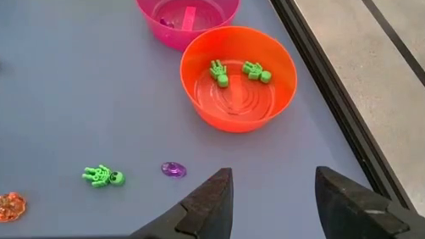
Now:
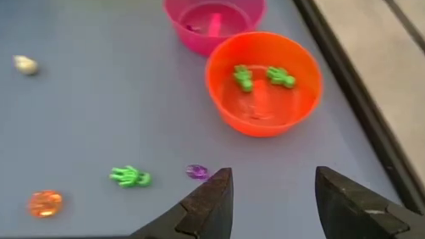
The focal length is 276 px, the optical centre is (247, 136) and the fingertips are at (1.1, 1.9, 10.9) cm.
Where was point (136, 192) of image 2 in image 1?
[108, 192]
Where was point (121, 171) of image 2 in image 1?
[93, 171]
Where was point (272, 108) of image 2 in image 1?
[248, 103]
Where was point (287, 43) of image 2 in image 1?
[263, 38]
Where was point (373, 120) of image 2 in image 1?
[348, 114]
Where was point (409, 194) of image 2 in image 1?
[383, 187]
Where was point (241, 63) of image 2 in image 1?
[217, 58]
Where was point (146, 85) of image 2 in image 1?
[117, 80]
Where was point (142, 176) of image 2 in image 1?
[115, 175]
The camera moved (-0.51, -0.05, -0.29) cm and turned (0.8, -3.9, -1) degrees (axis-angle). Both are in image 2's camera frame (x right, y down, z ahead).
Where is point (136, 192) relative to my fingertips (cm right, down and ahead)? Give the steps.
Same point in image 1: (108, 192)
Lens distortion: small
With the camera's turn undone = (108, 192) rotated by (-0.8, 3.9, 1) degrees = (130, 192)
Parallax in x = 130 − 136 = -6 px, too small to triangulate
Estimated depth ≈ 26.1 cm
Right of the camera = (x − centre x) × depth ÷ focal length = (136 − 247) × 26.1 ÷ 276 = -10.5 cm
Down from the camera = (y − centre y) × depth ÷ focal length = (192 − 136) × 26.1 ÷ 276 = 5.3 cm
From the fingertips = (right, down, depth) − fingertips = (-10.5, 5.3, 26.1) − (1.1, 1.9, 10.9) = (-11.6, 3.4, 15.2) cm
Is that point where the fingertips would close? no
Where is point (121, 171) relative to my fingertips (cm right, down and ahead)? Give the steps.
Same point in image 1: (93, 171)
Lens distortion: small
With the camera's turn undone = (93, 171) rotated by (-0.8, 3.9, 1) degrees = (116, 171)
Parallax in x = 116 − 121 = -5 px, too small to triangulate
Estimated depth ≈ 25.9 cm
Right of the camera = (x − centre x) × depth ÷ focal length = (121 − 247) × 25.9 ÷ 276 = -11.8 cm
Down from the camera = (y − centre y) × depth ÷ focal length = (171 − 136) × 25.9 ÷ 276 = 3.3 cm
From the fingertips = (right, down, depth) − fingertips = (-11.8, 3.3, 25.9) − (1.1, 1.9, 10.9) = (-12.9, 1.4, 15.0) cm
Is that point where the fingertips would close? no
